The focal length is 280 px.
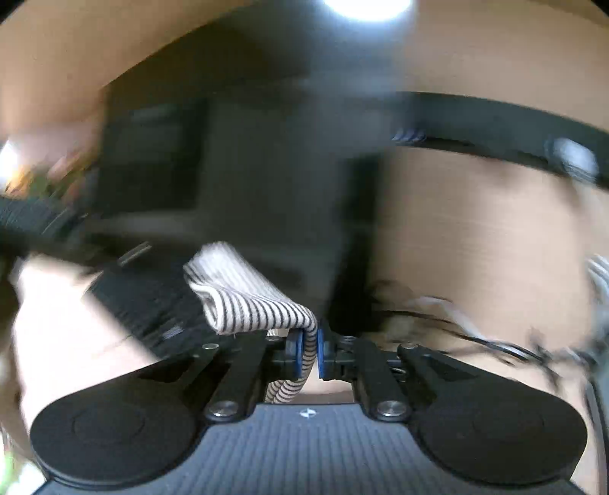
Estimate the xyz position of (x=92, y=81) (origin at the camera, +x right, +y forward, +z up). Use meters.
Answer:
(-0.543, 0.463, 0.451)

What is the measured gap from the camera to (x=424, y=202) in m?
0.393

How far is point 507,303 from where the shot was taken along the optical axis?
36.0 cm

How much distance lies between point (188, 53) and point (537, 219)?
0.568 m

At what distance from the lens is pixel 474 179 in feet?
1.126

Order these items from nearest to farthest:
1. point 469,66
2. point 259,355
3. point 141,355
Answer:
point 259,355 → point 469,66 → point 141,355

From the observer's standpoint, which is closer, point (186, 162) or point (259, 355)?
point (259, 355)

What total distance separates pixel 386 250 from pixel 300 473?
0.432 meters

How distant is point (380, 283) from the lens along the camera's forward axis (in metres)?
0.458

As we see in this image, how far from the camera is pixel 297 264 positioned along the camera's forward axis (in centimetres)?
29.3

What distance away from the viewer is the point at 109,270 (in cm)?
52.7

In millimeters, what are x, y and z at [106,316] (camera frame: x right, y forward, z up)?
(-384, 444, -111)

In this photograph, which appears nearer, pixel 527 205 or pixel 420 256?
pixel 527 205

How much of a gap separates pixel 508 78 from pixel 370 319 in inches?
16.57

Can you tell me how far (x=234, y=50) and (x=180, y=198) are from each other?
0.218 meters

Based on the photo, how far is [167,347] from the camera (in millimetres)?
345

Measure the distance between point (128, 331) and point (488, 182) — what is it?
0.597 meters

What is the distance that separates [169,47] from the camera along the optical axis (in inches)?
13.61

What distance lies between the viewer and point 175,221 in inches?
15.23

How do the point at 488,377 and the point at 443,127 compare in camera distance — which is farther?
the point at 443,127

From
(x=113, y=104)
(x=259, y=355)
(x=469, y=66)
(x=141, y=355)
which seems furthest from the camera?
(x=113, y=104)

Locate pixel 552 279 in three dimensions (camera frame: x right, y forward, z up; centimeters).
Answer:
(36.8, 30.9, -3.1)

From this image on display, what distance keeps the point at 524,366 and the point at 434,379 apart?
40.9cm
